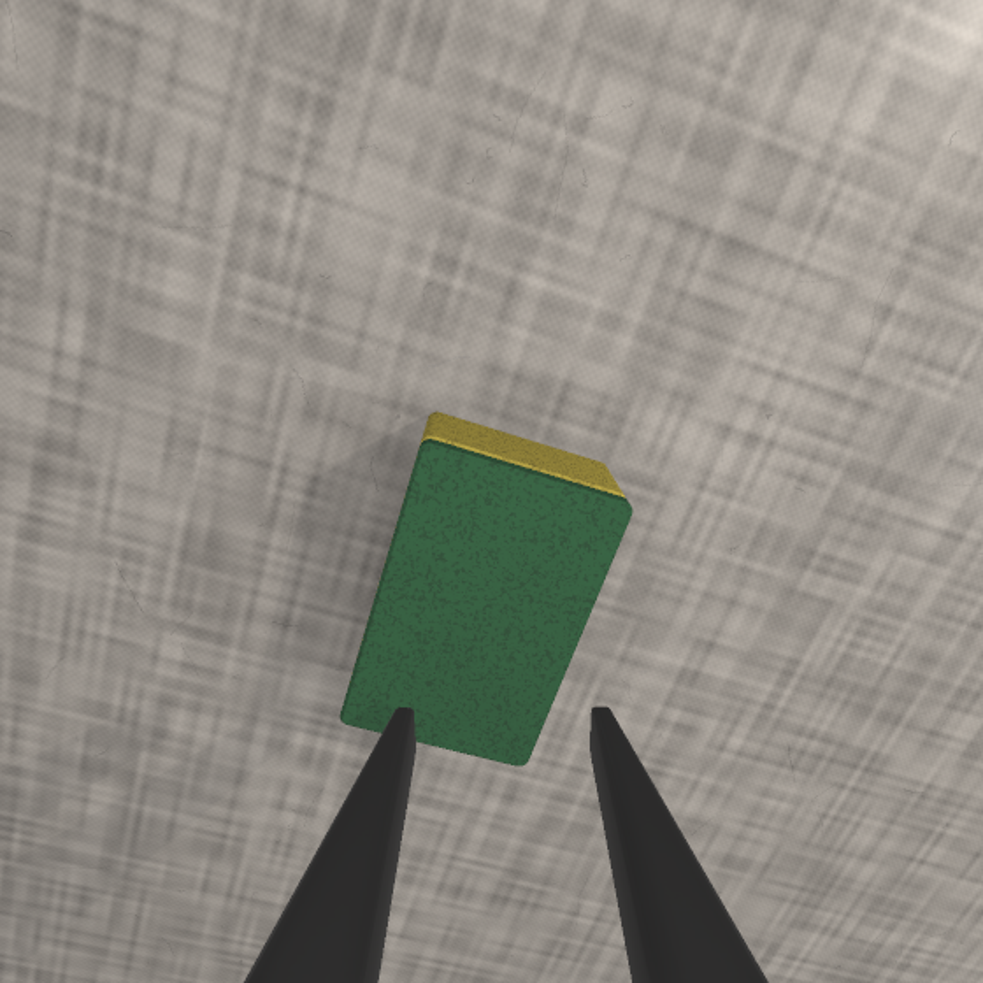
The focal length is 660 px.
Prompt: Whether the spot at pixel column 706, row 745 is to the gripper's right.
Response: Yes

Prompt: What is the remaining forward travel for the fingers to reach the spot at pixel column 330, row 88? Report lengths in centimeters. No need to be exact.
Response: 8 centimeters

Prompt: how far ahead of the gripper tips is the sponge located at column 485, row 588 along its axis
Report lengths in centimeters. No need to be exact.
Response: 4 centimeters

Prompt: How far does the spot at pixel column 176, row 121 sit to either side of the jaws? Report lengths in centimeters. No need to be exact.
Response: 8 centimeters left

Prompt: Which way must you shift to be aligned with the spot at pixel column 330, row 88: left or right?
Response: Left

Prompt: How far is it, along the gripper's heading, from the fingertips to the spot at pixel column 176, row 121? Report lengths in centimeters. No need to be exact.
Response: 8 centimeters

